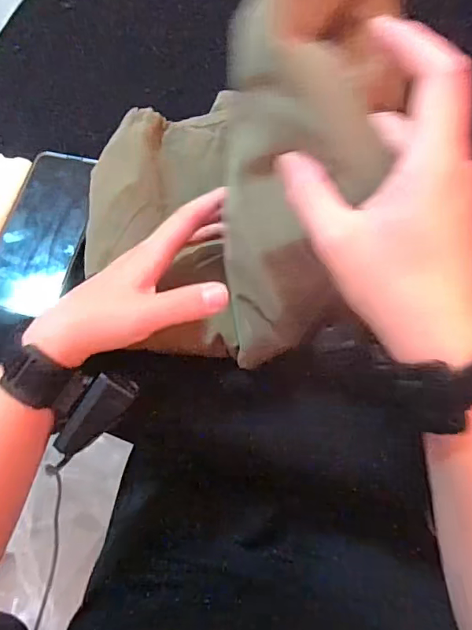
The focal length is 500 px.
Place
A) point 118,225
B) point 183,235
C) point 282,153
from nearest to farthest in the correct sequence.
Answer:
point 282,153, point 183,235, point 118,225

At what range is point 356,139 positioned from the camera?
0.809 feet

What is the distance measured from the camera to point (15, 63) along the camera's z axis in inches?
21.74

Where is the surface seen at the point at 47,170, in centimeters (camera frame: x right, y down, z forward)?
(-18.2, -14.1, 47.0)

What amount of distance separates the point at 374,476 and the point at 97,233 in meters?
0.300

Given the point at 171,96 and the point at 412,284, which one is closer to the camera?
the point at 412,284

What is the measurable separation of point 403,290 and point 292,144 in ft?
0.316

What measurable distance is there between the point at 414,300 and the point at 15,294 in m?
0.337

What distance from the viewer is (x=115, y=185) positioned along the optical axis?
1.452ft

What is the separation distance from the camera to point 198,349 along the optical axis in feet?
1.288

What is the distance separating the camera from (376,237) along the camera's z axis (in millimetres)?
226

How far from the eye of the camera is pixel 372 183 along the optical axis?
24.3 centimetres

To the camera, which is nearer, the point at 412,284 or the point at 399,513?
the point at 412,284

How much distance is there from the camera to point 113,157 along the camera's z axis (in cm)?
45.3

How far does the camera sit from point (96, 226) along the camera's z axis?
16.98 inches

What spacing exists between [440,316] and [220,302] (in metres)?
0.138

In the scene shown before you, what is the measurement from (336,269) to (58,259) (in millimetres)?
294

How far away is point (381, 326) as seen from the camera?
238mm

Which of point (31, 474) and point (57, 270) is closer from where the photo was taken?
point (31, 474)

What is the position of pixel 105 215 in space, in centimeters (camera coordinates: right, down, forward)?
(-11.5, -8.9, 43.3)

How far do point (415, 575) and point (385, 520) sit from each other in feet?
0.127

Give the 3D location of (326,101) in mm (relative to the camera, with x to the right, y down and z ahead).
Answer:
(45, -108, 251)

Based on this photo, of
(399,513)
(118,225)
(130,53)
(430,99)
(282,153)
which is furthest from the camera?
(130,53)
